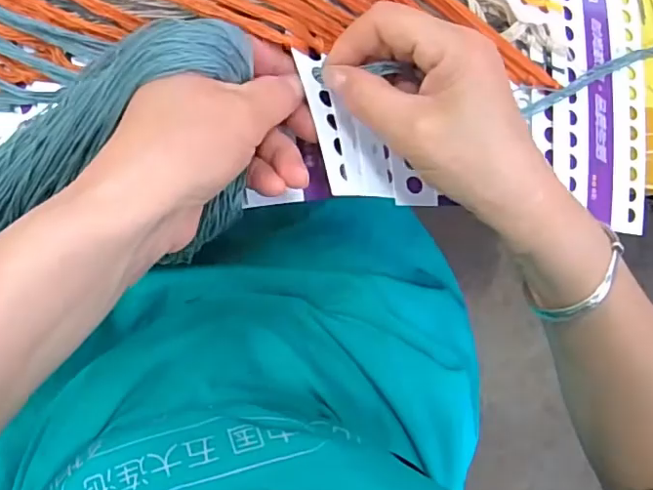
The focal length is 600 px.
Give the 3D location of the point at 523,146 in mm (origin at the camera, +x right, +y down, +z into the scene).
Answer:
(93, -47, 269)

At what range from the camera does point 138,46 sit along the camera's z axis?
0.25 metres

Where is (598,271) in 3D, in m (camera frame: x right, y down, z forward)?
(0.138, 0.010, 0.280)

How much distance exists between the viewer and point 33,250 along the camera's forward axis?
0.688ft

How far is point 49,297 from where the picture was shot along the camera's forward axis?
21.4 centimetres

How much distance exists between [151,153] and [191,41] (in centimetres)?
5.8

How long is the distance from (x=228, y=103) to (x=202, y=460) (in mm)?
164

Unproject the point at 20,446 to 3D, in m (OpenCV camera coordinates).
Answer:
(-0.226, 0.151, 0.389)

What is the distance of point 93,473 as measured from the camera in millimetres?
264

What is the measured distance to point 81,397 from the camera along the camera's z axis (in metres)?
0.39

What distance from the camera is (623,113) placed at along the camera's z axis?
0.36m

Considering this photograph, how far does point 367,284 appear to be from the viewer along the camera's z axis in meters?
0.46

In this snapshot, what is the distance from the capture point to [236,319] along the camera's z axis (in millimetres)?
401

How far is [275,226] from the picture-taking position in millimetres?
469
